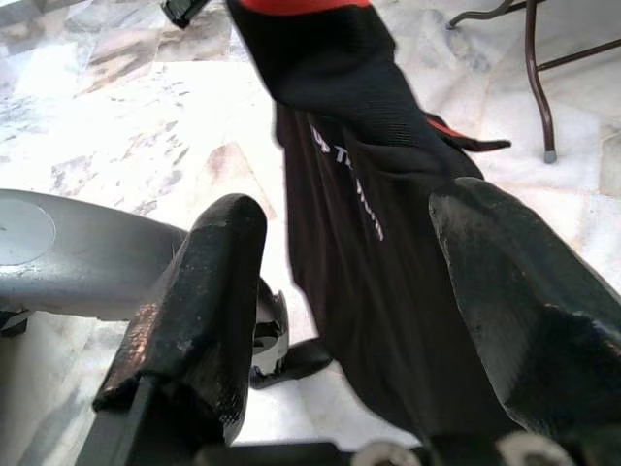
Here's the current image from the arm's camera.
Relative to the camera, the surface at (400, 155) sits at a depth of 14.2 cm.
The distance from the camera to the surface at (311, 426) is 72.4 cm.
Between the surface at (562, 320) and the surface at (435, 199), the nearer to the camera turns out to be the surface at (562, 320).
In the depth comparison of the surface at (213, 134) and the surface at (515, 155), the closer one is the surface at (515, 155).
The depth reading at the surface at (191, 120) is 111.7 cm.
